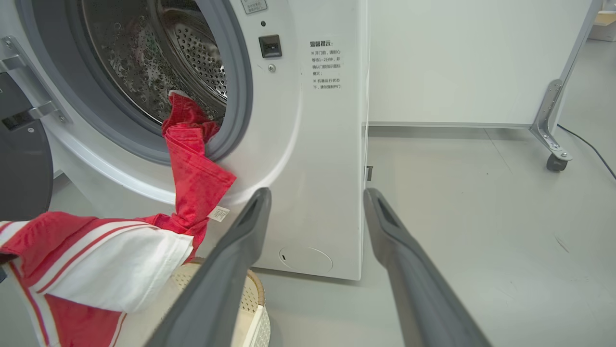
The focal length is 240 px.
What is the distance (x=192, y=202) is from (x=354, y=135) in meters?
0.248

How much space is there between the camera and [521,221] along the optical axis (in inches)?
21.97

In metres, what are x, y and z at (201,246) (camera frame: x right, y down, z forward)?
(-0.225, 0.121, 0.498)

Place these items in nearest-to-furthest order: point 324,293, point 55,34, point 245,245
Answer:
1. point 245,245
2. point 55,34
3. point 324,293

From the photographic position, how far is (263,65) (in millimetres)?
256

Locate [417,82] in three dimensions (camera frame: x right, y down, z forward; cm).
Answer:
(35.6, -34.8, 74.9)

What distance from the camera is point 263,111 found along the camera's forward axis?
0.292 m

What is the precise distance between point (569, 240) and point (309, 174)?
632 millimetres

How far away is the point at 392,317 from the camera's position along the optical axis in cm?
43.7

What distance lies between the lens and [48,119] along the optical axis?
1.168ft

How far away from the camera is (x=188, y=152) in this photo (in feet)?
1.066

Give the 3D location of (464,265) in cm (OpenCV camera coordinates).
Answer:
(33.6, 16.2, 49.4)

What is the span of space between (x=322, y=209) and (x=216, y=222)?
0.670 feet

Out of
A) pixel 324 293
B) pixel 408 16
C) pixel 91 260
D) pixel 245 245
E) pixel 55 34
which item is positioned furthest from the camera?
pixel 408 16

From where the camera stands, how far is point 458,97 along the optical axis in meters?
0.749

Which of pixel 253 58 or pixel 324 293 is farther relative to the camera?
pixel 324 293

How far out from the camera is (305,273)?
498mm

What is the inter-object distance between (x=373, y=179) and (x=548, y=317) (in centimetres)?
49.9

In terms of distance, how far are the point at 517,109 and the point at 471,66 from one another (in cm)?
21.7

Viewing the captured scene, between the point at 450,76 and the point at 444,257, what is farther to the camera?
the point at 450,76

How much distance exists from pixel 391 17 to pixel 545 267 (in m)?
0.731

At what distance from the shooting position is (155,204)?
1.408 feet

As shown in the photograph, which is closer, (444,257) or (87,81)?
(87,81)
